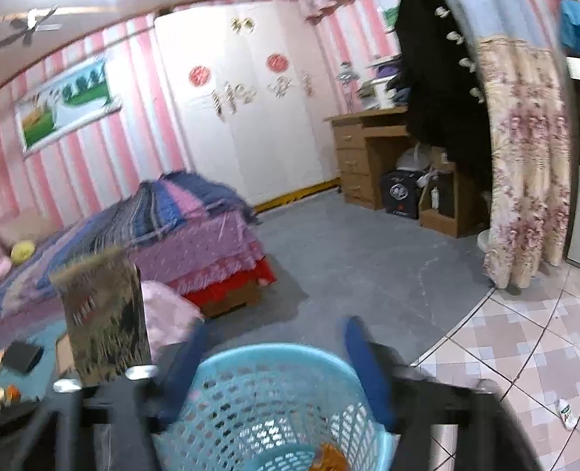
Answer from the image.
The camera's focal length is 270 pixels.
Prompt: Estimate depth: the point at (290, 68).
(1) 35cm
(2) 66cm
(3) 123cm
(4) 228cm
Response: 4

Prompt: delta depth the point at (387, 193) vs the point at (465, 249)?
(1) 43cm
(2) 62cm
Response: 2

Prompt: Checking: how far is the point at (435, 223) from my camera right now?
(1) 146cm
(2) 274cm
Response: 1

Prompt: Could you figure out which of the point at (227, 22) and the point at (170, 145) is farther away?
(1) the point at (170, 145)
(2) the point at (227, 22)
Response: 1

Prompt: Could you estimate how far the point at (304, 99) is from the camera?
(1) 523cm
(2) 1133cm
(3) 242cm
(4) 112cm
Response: 3

